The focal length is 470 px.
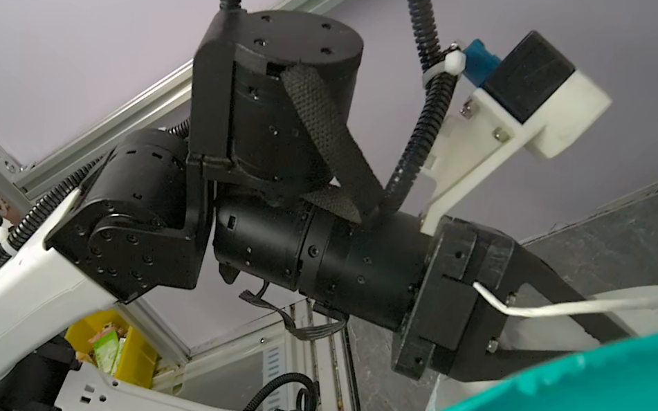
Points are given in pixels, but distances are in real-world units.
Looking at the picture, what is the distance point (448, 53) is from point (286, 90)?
87 mm

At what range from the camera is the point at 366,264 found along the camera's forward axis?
22.1 cm

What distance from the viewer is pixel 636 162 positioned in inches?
25.69

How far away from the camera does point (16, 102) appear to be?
0.522 meters

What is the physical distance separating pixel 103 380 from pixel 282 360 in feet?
1.105

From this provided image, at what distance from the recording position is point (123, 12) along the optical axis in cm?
49.2

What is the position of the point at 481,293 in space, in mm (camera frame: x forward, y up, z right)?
(197, -34, 59)

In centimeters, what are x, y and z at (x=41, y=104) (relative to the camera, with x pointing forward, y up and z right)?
(52.7, 11.5, -34.9)

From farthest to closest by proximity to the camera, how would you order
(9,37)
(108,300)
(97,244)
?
(9,37) → (108,300) → (97,244)

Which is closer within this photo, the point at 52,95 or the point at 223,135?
the point at 223,135

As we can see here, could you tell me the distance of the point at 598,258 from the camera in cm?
60.1

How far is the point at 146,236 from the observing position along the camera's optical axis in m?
0.212

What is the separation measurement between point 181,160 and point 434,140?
0.127 m

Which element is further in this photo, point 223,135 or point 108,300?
point 108,300

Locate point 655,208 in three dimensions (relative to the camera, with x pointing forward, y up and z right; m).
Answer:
(0.623, -0.010, 0.369)

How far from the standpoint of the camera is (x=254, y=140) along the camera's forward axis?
0.193 m

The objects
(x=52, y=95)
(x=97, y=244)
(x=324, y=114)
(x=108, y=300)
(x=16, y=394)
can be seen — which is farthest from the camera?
(x=52, y=95)

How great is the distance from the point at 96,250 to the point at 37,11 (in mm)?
393

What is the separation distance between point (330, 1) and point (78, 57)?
284mm

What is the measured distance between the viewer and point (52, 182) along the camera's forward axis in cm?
55.4

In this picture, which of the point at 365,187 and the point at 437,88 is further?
the point at 437,88

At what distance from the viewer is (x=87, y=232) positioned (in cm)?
21.7

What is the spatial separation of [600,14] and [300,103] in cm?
49.8
